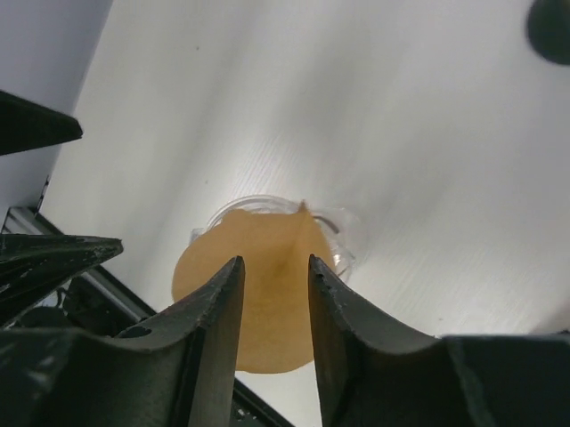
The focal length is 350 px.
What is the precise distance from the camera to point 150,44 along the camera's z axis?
51.9 cm

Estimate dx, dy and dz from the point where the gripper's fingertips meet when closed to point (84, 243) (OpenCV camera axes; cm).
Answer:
(-8.8, -0.8, 1.0)

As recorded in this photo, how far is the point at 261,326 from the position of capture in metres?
0.201

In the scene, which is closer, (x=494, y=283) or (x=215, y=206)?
(x=494, y=283)

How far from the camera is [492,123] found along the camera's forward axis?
36.1cm

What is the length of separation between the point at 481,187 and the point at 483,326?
0.494 feet

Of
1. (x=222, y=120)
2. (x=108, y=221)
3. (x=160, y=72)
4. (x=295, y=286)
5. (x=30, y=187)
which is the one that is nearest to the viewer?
(x=295, y=286)

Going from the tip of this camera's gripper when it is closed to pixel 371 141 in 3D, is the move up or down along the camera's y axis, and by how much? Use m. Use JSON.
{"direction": "up", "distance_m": 0.107}

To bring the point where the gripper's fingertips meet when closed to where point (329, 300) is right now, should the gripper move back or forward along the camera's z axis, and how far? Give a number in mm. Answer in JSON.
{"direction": "back", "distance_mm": 51}

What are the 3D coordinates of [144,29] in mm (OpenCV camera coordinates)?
(-212, -283, 522)

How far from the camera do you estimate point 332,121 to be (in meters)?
0.423

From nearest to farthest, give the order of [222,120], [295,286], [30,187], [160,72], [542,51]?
[295,286]
[542,51]
[222,120]
[160,72]
[30,187]

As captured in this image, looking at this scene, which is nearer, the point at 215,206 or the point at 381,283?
the point at 381,283

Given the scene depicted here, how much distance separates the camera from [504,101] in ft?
1.170

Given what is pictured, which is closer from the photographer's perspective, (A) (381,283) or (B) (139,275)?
(A) (381,283)

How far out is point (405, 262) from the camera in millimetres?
399

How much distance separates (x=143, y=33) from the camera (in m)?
0.523

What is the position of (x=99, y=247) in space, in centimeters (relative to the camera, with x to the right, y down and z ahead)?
(-8.8, 1.5, 16.4)

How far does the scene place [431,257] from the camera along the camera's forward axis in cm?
38.9

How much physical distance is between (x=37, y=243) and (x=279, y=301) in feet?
0.387

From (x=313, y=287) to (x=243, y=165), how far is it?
0.359 meters

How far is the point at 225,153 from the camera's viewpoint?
0.479 m

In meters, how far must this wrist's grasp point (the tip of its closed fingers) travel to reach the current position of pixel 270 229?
0.046

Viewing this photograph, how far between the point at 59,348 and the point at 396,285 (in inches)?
16.02

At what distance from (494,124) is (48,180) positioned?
2.412 feet

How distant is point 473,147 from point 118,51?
52.8 centimetres

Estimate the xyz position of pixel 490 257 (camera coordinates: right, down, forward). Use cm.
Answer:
(21.8, 4.4, 36.7)
